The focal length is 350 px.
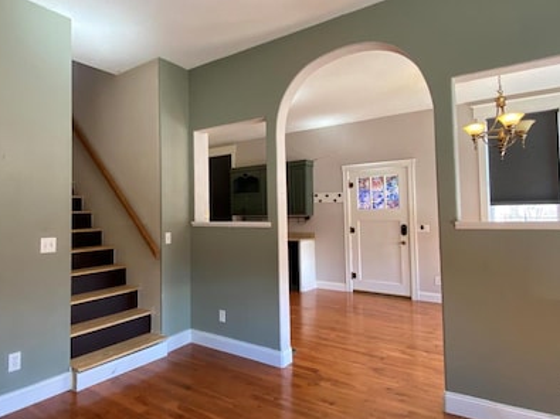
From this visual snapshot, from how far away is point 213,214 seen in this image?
729 cm

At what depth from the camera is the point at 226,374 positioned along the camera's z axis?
2.95 meters

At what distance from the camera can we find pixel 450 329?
2557 millimetres

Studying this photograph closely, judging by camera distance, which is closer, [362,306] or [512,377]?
[512,377]

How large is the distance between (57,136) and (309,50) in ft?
7.13

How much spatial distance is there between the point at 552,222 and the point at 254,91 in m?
2.39

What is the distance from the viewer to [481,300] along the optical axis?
8.16ft

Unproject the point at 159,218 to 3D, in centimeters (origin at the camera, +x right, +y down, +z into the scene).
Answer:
(-122, 9, 336)

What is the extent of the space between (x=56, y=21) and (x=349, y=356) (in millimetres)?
3791

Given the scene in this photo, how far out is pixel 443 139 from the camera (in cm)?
257

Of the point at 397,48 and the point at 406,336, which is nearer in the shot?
the point at 397,48

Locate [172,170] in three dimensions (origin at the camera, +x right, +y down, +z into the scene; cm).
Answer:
(-113, -40, 348)

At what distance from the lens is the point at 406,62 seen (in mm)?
3798

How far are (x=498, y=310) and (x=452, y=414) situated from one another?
74cm

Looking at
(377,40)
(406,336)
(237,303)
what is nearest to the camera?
(377,40)

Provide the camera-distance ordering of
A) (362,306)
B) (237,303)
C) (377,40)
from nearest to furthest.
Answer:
(377,40) < (237,303) < (362,306)

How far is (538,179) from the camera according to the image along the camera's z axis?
4.98 meters

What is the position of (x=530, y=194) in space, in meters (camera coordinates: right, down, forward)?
(3.08, -0.20, 5.01)

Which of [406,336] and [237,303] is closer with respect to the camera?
[237,303]

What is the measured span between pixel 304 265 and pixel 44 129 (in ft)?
14.9

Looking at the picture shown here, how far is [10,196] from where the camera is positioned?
222cm

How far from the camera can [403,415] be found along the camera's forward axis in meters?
2.48

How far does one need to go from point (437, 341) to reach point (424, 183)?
2.49 metres
